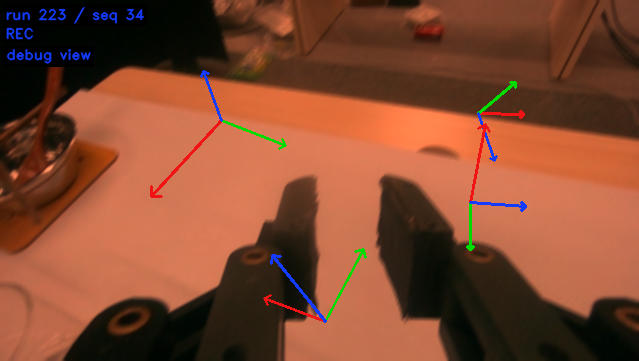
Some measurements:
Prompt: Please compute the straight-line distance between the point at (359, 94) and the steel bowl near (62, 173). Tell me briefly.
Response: Roughly 1331 mm in a straight line.

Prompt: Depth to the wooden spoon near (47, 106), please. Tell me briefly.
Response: Close to 364 mm.

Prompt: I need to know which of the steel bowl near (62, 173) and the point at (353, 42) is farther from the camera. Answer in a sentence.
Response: My answer is the point at (353, 42).

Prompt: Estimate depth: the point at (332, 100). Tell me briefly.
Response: Roughly 436 mm.

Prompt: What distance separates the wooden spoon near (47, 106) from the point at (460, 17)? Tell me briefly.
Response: Approximately 2099 mm.

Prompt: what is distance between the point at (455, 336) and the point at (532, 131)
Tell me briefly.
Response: About 365 mm.

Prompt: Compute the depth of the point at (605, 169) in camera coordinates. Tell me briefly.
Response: 314 mm from the camera.

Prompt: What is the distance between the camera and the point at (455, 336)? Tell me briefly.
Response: 69 mm from the camera.

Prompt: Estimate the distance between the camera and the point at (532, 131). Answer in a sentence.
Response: The point at (532, 131) sits about 357 mm away.

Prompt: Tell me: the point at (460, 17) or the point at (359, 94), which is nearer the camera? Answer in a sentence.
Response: Pretty sure it's the point at (359, 94).

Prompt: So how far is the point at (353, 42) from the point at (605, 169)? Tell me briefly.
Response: Around 1704 mm, point to point.

